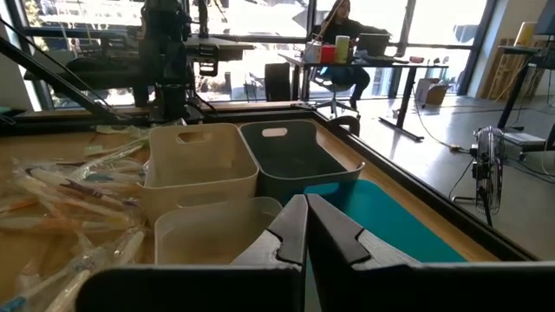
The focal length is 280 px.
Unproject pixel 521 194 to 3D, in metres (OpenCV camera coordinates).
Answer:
(1.782, 0.291, 2.077)

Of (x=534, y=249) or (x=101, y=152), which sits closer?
(x=101, y=152)

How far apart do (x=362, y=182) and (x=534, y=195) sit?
2482mm

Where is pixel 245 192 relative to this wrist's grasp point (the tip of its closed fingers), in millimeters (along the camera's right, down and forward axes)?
(-54, 25, 219)

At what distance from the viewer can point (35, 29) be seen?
110.24 inches

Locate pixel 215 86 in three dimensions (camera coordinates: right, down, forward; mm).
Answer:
(-824, -850, 3430)

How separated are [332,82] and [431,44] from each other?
219.3cm

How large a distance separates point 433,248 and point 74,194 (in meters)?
0.44

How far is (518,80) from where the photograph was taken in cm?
280.3

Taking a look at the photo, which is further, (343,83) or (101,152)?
(343,83)

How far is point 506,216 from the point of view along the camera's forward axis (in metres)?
1.82

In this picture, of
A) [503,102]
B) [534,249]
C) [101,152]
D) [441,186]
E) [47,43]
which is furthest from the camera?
[503,102]

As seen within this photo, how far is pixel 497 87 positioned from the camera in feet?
15.00

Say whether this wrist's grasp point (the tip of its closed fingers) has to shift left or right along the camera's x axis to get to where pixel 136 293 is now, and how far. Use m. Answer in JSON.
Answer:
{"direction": "left", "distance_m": 0.029}

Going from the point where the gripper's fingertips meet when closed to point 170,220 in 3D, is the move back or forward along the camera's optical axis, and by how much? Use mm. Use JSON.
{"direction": "forward", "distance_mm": 168}

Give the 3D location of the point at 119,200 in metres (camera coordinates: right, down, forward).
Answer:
(-0.222, 0.061, 0.378)

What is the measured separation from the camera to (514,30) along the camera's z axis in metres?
4.20

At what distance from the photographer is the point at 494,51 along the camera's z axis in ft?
14.21

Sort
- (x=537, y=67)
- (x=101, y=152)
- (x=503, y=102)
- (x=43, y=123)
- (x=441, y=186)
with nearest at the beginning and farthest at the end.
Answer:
(x=101, y=152)
(x=43, y=123)
(x=441, y=186)
(x=537, y=67)
(x=503, y=102)

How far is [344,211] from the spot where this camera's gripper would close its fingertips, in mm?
273

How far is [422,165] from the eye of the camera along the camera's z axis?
2395 mm

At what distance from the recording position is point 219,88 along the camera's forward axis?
3.45 m

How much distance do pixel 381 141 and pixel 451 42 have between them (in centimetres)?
272.3

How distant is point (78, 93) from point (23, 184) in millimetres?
294

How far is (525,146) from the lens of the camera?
2.58m

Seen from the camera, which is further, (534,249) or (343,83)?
(343,83)

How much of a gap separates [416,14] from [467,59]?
136.3 centimetres
